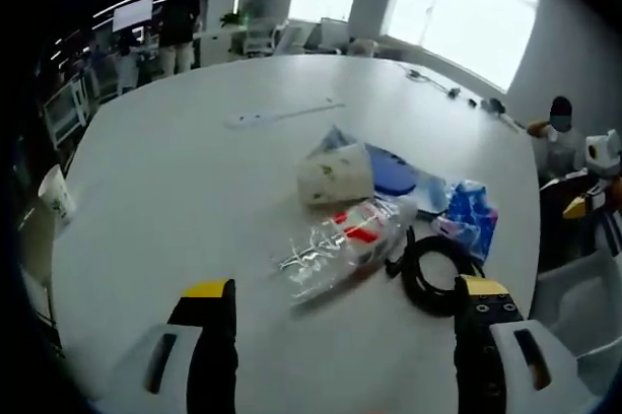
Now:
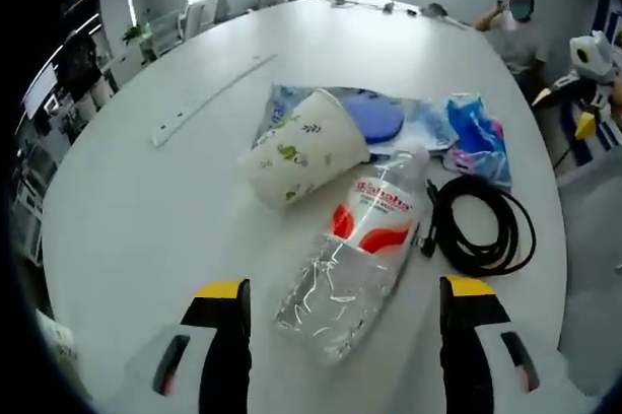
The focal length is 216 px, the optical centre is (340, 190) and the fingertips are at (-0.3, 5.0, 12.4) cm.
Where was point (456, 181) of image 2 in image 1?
[434, 238]
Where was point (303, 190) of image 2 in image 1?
[326, 197]
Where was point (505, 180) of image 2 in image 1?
[479, 253]
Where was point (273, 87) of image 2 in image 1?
[333, 128]
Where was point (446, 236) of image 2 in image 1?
[409, 271]
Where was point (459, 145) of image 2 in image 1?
[448, 215]
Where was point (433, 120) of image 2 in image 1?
[437, 192]
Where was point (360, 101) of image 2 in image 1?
[389, 163]
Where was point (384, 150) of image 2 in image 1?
[386, 198]
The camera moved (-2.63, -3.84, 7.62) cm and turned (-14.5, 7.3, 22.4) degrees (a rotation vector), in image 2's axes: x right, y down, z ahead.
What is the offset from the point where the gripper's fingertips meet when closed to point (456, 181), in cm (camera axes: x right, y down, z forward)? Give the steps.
Same point in image 1: (434, 238)
Lens distortion: significant, but it mostly cancels in the depth
With the camera's turn undone = (434, 238) rotated by (14.5, -7.3, -22.4) degrees = (403, 151)
Parallax in x = 403 - 456 = -53 px
Pixels from centre = 403 - 340 = 63 px
Depth = (focal length * move right - pixels from centre * move ahead) / parallax = (216 * (-2.63) - 63 * 7.62) / (-53) = (-568.08 - 480.06) / (-53) = -1048.14 / (-53) = 19.8 cm
Right of the camera ~ 11.8 cm
Down from the camera ~ -1.0 cm
From the fingertips = (right, down, depth) - fingertips = (11.8, -1.0, 19.8) - (-0.3, 5.0, 12.4) = (12.1, -6.0, 7.4) cm
Between the fingers? no
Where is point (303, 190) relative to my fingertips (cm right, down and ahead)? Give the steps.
Same point in image 1: (326, 197)
Lens distortion: small
With the camera's turn undone = (326, 197) rotated by (14.5, -7.3, -22.4) degrees = (291, 153)
Parallax in y = 153 - 190 = -37 px
Pixels from centre = 153 - 190 = -37 px
Depth = (focal length * move down - pixels from centre * move ahead) / parallax = (216 * (-3.84) - (-37) * 7.62) / (-37) = (-829.44 - (-281.94)) / (-37) = -547.5 / (-37) = 14.8 cm
Right of the camera = (x - centre x) * depth / focal length = (303 - 340) * 14.8 / 216 = -2.5 cm
Down from the camera = (y - centre y) * depth / focal length = (190 - 190) * 14.8 / 216 = 0.0 cm
From the fingertips = (right, down, depth) - fingertips = (-2.5, 0.0, 14.8) - (-0.3, 5.0, 12.4) = (-2.2, -5.0, 2.4) cm
Between the fingers? no
